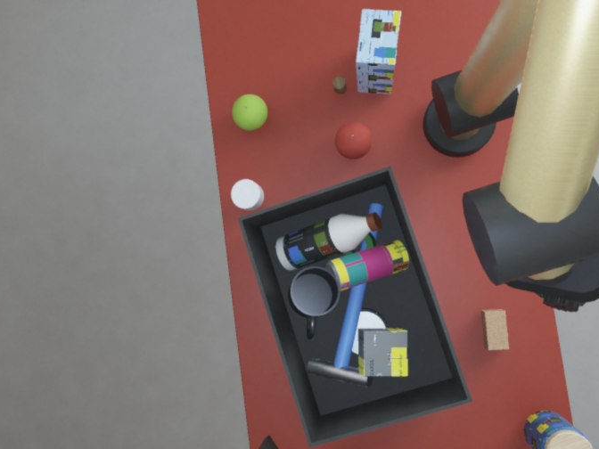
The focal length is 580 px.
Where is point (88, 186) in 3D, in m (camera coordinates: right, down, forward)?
(-0.704, -0.126, 1.927)

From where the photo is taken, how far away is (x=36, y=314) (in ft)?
6.295

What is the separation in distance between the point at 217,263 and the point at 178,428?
534mm

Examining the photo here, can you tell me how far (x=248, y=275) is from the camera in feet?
3.665

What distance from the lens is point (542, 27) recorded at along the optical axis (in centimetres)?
44.2

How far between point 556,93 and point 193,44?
1634 millimetres

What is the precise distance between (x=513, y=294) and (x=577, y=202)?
1.888 feet

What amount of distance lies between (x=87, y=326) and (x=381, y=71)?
1.369 m

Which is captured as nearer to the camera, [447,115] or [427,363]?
[447,115]

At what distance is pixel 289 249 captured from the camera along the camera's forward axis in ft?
3.326

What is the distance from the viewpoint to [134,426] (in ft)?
6.082

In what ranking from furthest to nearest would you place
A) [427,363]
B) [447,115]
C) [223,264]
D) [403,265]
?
[223,264] → [427,363] → [403,265] → [447,115]

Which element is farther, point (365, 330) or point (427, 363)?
point (427, 363)

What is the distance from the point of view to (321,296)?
97.4 centimetres

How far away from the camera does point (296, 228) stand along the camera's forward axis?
110.9 cm

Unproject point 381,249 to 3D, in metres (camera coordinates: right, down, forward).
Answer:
(0.134, 0.042, 0.974)

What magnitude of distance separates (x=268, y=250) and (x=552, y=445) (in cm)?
56.7

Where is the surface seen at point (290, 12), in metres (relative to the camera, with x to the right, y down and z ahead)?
(-0.019, -0.415, 1.142)

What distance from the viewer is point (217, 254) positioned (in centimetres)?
185.9

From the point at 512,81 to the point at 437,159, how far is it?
15.48 inches

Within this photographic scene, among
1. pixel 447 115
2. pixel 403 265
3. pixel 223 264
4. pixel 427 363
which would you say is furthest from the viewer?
pixel 223 264

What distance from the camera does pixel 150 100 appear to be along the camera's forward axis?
1921 mm
